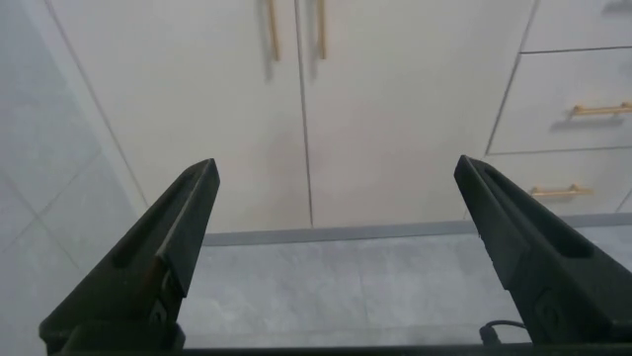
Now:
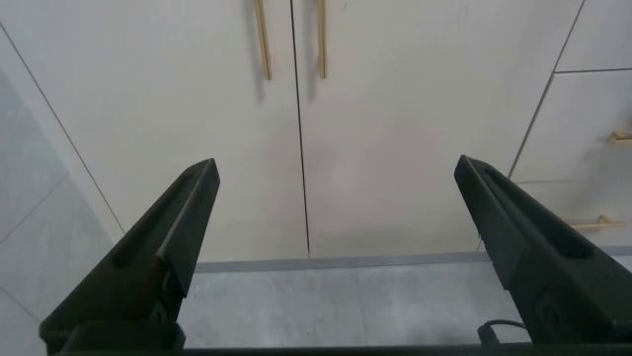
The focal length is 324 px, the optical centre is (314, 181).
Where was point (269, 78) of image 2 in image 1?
[277, 60]
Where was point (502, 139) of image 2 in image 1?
[479, 114]
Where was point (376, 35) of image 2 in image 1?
[367, 21]
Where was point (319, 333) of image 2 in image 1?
[321, 295]
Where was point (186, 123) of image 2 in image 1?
[204, 101]
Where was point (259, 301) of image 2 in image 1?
[266, 269]
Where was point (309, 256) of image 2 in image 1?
[312, 226]
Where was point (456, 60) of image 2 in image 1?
[436, 43]
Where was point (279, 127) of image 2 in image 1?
[285, 103]
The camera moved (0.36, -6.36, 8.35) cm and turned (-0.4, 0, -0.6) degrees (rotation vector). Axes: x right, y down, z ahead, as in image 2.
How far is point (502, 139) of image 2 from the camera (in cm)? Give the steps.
In image 1: (479, 114)
Lens distortion: small
With the camera's turn undone = (479, 114) rotated by (0.4, 0, 0.6) degrees = (480, 113)
Disparity in y = 113 - 139 = -26 px
Pixels from centre = 113 - 181 = -68 px
Depth = (focal length · move down - pixels from centre · move ahead) / disparity = (324 · (-6.36) - (-68) · 8.35) / (-26) = (-2060.64 - (-567.8)) / (-26) = -1492.84 / (-26) = 57.4 cm
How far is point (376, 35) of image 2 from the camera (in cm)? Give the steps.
In image 1: (367, 21)
Lens distortion: small
With the camera's turn undone = (367, 21) rotated by (0.4, 0, 0.6) degrees = (369, 19)
Disparity in y = 19 - 35 = -16 px
Pixels from centre = 19 - 181 = -162 px
Depth = (focal length · move down - pixels from centre · move ahead) / disparity = (324 · (-6.36) - (-162) · 8.35) / (-16) = (-2060.64 - (-1352.7)) / (-16) = -707.94 / (-16) = 44.2 cm
